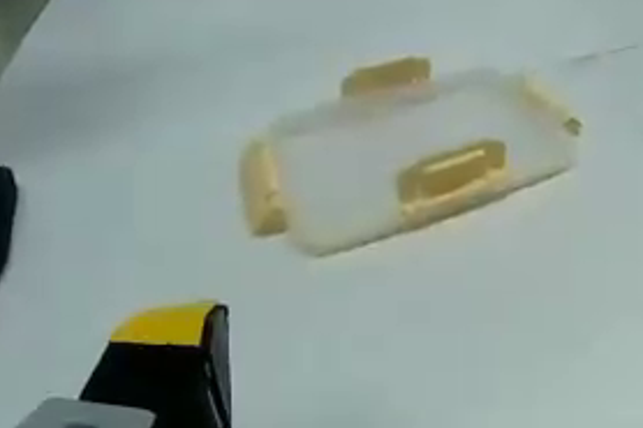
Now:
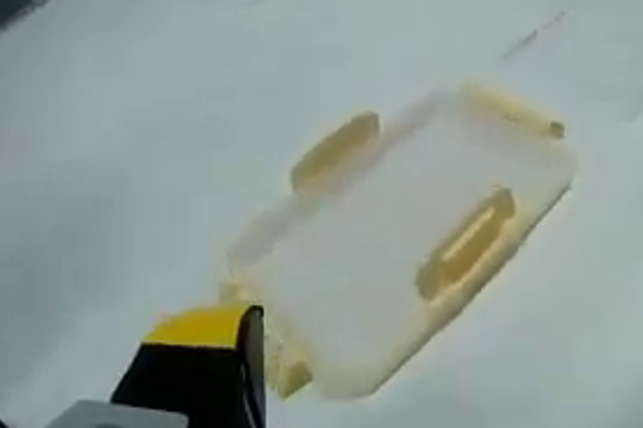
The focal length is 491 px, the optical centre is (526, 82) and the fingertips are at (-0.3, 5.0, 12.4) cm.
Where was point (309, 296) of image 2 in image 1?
[313, 172]
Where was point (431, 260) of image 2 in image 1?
[412, 168]
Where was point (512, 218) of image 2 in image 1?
[500, 169]
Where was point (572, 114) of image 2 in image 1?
[594, 120]
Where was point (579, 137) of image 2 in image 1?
[590, 139]
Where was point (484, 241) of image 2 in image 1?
[467, 175]
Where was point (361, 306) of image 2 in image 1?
[347, 191]
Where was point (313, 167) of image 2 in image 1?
[363, 84]
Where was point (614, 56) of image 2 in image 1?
out of view
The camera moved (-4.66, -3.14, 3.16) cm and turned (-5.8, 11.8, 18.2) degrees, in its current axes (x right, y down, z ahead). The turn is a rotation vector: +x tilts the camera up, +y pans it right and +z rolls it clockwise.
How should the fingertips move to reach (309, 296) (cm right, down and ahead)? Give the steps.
In image 1: (313, 172)
Lens distortion: too large to triangulate
Depth ≈ 19.8 cm
Right of the camera ≈ -10.2 cm
Down from the camera ≈ 10.0 cm
From the fingertips = (right, down, depth) − fingertips = (-10.2, 10.0, 19.8) − (-0.3, 5.0, 12.4) = (-9.9, 5.0, 7.4) cm
Is that point where the fingertips would close? no
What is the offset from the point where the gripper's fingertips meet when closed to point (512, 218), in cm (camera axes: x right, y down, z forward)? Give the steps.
In image 1: (500, 169)
Lens distortion: small
With the camera's turn undone = (500, 169) rotated by (5.8, -11.8, -18.2) degrees = (420, 141)
Disparity in x = 420 − 512 = -92 px
Pixels from centre = 420 − 526 = -106 px
Depth = (focal length × move right − pixels from centre × move ahead) ÷ disparity = (491 × (-4.66) − (-106) × 3.16) ÷ (-92) = (-2288.06 − (-334.96)) ÷ (-92) = -1953.1 ÷ (-92) = 21.2 cm
Right of the camera ≈ -0.6 cm
Down from the camera ≈ 6.1 cm
From the fingertips = (right, down, depth) − fingertips = (-0.6, 6.1, 21.2) − (-0.3, 5.0, 12.4) = (-0.3, 1.1, 8.8) cm
Is that point where the fingertips would close? no
